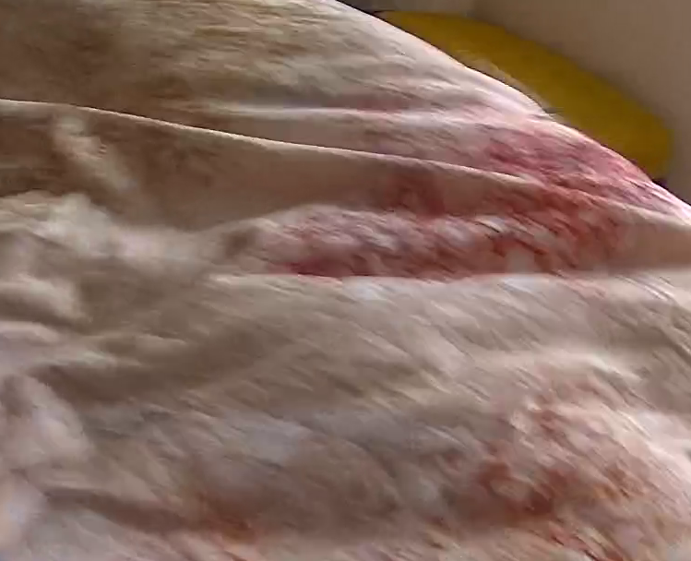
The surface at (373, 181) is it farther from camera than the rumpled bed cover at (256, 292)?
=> yep
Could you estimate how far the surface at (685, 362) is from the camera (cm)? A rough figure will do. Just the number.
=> 24
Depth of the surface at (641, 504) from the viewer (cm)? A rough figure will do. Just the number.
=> 20
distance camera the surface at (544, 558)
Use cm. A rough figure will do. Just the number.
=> 19
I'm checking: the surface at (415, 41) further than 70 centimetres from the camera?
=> nope
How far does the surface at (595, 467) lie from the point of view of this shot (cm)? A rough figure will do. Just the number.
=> 21
